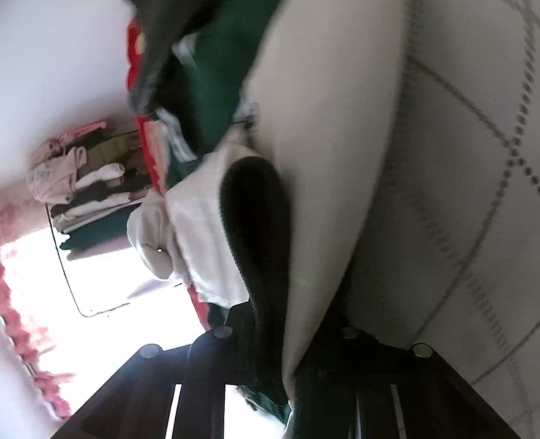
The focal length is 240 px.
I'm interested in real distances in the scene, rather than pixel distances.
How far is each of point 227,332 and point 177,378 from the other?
2.6 centimetres

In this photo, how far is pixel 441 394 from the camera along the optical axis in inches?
1.81

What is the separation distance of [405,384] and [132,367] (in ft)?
0.295

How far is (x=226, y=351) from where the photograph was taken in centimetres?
7.4

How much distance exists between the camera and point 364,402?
0.052 metres

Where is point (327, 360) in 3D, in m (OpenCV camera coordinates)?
(0.018, 0.047, 0.070)

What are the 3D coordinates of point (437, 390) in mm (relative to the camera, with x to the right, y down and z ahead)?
(51, 54, 48)

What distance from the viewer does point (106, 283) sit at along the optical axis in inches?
72.94

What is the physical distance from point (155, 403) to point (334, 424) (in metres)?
0.052

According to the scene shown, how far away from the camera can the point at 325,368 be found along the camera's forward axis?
66 mm

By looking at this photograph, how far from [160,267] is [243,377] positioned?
0.790 meters

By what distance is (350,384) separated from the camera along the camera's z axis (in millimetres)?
59

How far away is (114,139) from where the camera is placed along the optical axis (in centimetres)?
155.8

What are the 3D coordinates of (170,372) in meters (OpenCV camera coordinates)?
(-0.035, 0.052, 0.067)

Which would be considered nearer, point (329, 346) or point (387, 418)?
point (387, 418)

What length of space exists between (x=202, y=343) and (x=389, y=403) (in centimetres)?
6.5

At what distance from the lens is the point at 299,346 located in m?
0.082

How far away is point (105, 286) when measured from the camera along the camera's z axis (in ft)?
6.085

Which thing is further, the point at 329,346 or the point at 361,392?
the point at 329,346

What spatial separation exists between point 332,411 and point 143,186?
1.929m
